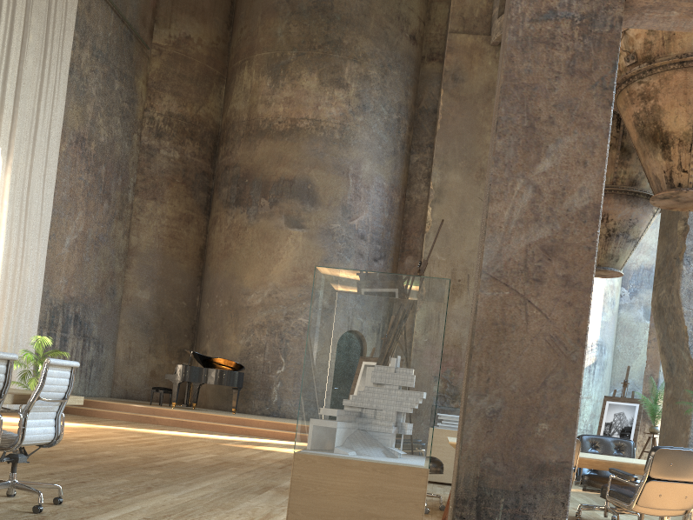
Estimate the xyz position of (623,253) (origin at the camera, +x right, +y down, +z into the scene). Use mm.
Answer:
(4729, -110, 13152)

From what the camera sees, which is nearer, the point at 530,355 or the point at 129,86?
the point at 530,355

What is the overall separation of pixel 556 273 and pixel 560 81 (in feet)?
3.46

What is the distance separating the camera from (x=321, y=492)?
3.20 metres

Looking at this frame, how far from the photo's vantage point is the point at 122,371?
1854 cm

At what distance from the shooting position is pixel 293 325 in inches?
707

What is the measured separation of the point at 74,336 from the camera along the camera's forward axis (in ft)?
54.0

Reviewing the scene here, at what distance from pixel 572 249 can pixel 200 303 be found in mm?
16802

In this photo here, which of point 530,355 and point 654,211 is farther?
point 654,211

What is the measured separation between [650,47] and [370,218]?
1080cm

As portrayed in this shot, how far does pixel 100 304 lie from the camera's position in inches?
695

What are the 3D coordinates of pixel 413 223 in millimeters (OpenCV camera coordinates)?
(1729, -925, 20076)

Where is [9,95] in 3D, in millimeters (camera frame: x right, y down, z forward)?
(-5653, -2710, 13670)

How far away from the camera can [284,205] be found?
60.7ft

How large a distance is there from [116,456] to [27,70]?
821 centimetres

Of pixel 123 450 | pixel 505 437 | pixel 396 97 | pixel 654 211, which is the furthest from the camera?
pixel 396 97

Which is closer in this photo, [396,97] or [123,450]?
[123,450]

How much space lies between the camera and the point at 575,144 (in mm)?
4296

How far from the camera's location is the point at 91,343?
1729 centimetres

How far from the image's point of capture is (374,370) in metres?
31.6

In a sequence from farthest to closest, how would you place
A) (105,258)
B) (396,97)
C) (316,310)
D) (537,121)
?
(316,310) → (396,97) → (105,258) → (537,121)

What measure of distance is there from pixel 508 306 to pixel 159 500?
3.38 m

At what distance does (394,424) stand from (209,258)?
14.3m
